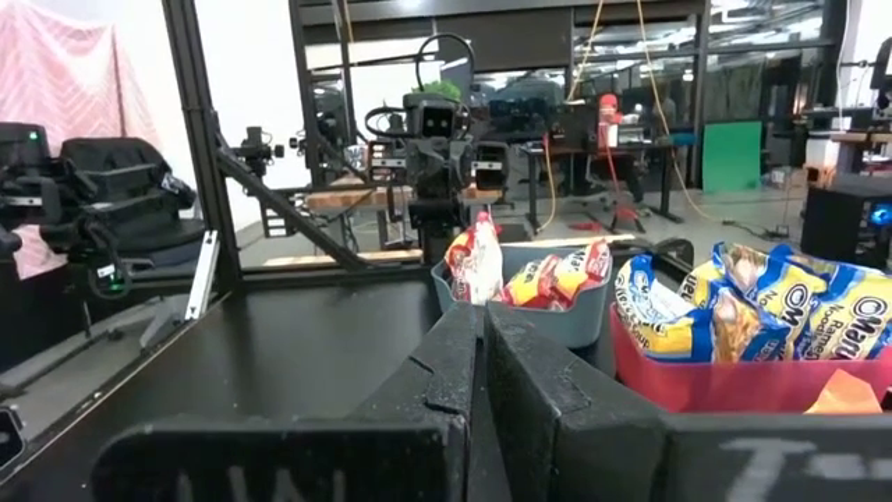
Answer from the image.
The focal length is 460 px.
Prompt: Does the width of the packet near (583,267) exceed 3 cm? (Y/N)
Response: Y

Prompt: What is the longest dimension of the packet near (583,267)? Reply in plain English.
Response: 7.7 cm.

